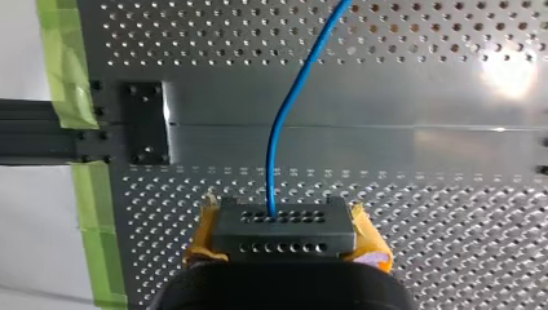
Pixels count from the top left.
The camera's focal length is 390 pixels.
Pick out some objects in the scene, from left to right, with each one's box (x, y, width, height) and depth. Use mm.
1. green tape strip: [37, 0, 61, 129]; 442 mm
2. green tape strip: [72, 161, 55, 148]; 495 mm
3. black metal bracket: [74, 124, 54, 40]; 477 mm
4. black metal bracket: [120, 83, 49, 82]; 451 mm

